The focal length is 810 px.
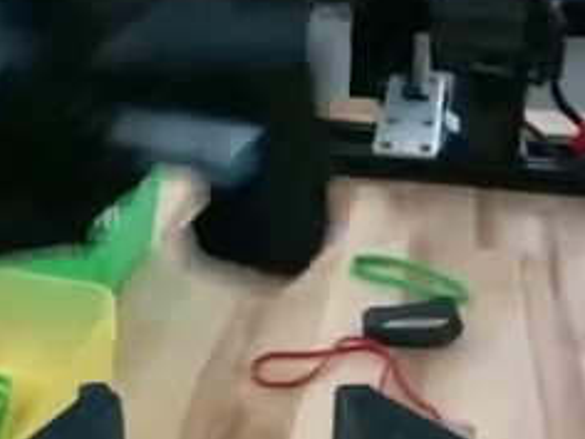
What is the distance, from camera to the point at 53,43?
189 millimetres

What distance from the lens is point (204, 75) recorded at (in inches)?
6.38

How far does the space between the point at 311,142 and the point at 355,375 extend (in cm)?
29.4

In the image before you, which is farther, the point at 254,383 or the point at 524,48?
the point at 524,48

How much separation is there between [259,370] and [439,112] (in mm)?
362

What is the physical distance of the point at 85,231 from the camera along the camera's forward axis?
19.9cm

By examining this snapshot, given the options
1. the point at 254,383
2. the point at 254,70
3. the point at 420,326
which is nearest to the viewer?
the point at 254,70

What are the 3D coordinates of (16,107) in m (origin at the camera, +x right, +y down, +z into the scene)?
(-0.064, -0.026, 0.181)

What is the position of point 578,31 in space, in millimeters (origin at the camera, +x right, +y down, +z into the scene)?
(316, -210, 987)

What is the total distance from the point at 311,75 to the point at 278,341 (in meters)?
0.321

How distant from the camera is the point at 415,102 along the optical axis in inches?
29.48

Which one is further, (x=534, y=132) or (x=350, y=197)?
(x=534, y=132)

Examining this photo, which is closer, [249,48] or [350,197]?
[249,48]

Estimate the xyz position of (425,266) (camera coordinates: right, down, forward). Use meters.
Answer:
(0.084, 0.032, 0.548)

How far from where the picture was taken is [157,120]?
18.0 centimetres

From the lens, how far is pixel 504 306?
0.515m

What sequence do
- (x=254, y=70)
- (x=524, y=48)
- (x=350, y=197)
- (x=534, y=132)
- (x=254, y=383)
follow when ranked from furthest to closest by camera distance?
(x=534, y=132), (x=350, y=197), (x=524, y=48), (x=254, y=383), (x=254, y=70)

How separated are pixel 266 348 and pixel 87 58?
30.2cm

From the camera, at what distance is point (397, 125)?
70.2 centimetres

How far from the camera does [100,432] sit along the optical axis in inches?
3.37

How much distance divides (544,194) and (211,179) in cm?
51.5

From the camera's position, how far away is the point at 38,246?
199 mm

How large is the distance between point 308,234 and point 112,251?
0.330 meters
